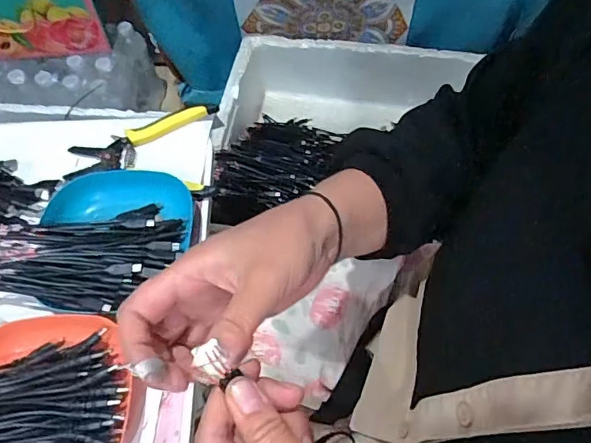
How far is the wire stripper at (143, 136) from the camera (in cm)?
52.9
